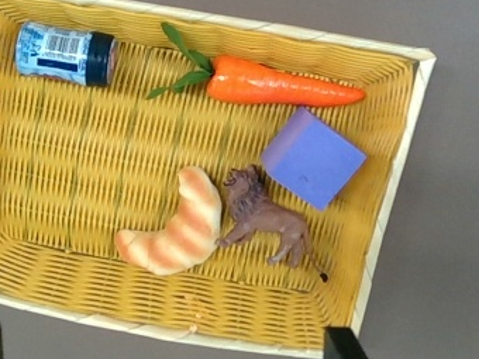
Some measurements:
<question>aligned with the plastic carrot within 5 centimetres? True or false?</question>
<answer>False</answer>
<question>Could you tell me the side and height adjustment to line the gripper up with the purple block in cm?</question>
<answer>Right: 10.2 centimetres, up: 1.0 centimetres</answer>
<question>Does reaching the yellow basket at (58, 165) mean moving the hand left or right?</question>
<answer>Left</answer>
<question>Project the fingertip-to-plastic carrot vector onto the approach axis: how long is it in cm?</question>
<answer>32.3 centimetres</answer>
<question>How far forward must the end effector still travel before its fingertips draw even with the yellow basket in cm?</question>
<answer>37.3 centimetres</answer>
